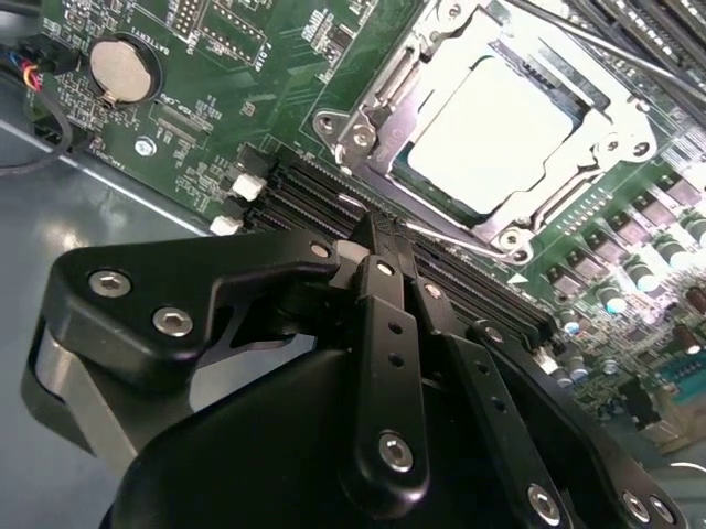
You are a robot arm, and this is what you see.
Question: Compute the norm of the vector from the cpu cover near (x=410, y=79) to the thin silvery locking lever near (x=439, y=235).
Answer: 6.3 cm

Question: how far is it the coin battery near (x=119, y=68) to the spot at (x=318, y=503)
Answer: 14.7 cm

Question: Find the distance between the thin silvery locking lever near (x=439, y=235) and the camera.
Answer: 17.6 cm

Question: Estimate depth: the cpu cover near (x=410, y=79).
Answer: 13.7 cm

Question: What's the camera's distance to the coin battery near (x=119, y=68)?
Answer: 14.2 cm

